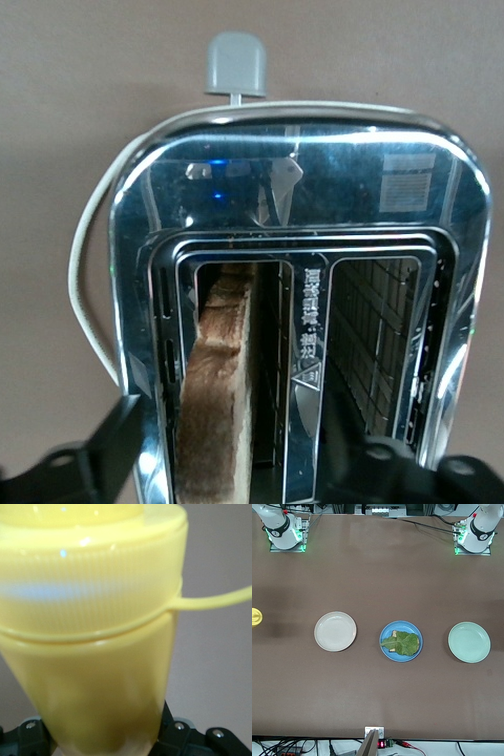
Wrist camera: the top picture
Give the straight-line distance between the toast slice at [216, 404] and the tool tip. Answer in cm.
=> 3.7 cm.
